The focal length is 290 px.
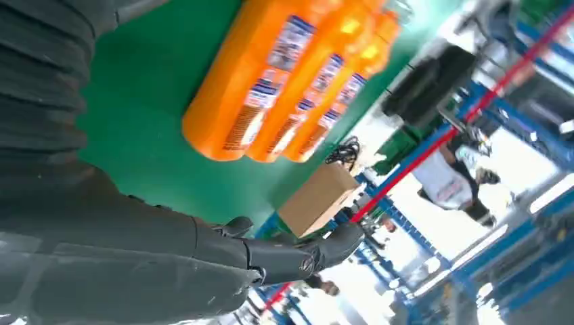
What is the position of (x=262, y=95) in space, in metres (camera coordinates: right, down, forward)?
(-0.028, -0.074, 0.318)

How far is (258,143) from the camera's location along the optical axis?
399 mm

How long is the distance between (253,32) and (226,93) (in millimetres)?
66

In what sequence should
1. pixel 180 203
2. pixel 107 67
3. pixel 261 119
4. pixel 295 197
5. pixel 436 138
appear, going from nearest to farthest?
pixel 107 67 → pixel 261 119 → pixel 180 203 → pixel 295 197 → pixel 436 138

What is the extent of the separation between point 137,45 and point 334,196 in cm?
70.4

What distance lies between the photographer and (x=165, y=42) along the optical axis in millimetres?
260

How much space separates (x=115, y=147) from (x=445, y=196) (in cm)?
255.5

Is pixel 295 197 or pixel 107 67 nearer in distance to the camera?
pixel 107 67

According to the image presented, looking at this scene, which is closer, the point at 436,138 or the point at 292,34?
the point at 292,34

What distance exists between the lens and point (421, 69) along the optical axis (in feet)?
2.488

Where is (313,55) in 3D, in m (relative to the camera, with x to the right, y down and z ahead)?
(0.030, -0.131, 0.351)

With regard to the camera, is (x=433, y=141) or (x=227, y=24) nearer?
(x=227, y=24)

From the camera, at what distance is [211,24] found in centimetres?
27.7

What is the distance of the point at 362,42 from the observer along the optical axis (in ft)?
1.205

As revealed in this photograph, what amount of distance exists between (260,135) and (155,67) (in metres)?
0.158

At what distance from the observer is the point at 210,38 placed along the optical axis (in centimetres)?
28.8

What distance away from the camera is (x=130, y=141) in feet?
1.042

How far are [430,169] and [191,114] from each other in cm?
249.1

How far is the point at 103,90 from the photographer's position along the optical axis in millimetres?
253

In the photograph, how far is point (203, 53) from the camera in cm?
29.6

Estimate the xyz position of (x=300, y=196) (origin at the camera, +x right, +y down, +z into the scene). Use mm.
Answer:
(39, 100, 910)

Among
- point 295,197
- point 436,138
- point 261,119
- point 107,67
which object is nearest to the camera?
point 107,67

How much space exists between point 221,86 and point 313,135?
0.215 meters
